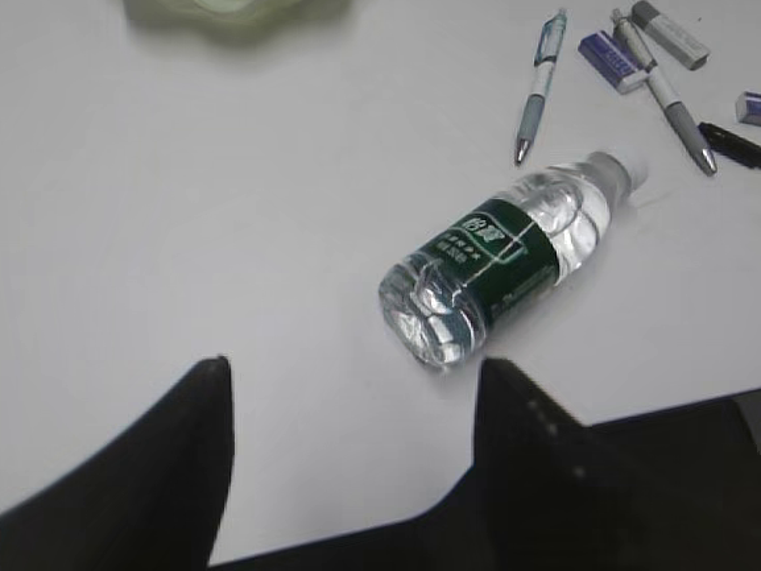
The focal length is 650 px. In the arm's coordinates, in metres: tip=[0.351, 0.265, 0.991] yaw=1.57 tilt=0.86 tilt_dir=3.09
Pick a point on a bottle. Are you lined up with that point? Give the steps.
Bottle: at (513, 248)
Spot straight below the gripper: (317, 509)
Error right in the image ~ 0.095 m
Error up in the image ~ 0.117 m
Image right, in the arm's axes = (cos(yaw), sin(yaw)) = (cos(1.57), sin(1.57)) = (0.001, 1.000)
Image up, in the arm's axes = (-sin(yaw), cos(yaw)) = (-1.000, 0.001)
Move = error right * image right + error up * image up = 0.095 * (0.001, 1.000) + 0.117 * (-1.000, 0.001) = (-0.117, 0.095) m
Target = tip + move = (0.351, 0.265) + (-0.117, 0.095) = (0.234, 0.360) m
Distance to move = sqrt((-0.117)**2 + 0.095**2) = 0.151 m
Lined up (within 0.02 m)? 0.151 >= 0.02, so no
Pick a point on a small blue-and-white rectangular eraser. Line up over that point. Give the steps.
Small blue-and-white rectangular eraser: at (604, 53)
Spot straight below the gripper: (317, 509)
Error right in the image ~ 0.194 m
Error up in the image ~ 0.295 m
Image right, in the arm's axes = (cos(yaw), sin(yaw)) = (cos(1.57), sin(1.57)) = (0.001, 1.000)
Image up, in the arm's axes = (-sin(yaw), cos(yaw)) = (-1.000, 0.001)
Move = error right * image right + error up * image up = 0.194 * (0.001, 1.000) + 0.295 * (-1.000, 0.001) = (-0.295, 0.194) m
Target = tip + move = (0.351, 0.265) + (-0.295, 0.194) = (0.056, 0.459) m
Distance to move = sqrt((-0.295)**2 + 0.194**2) = 0.353 m
Lined up before moving (within 0.02 m)? 0.353 >= 0.02, so no
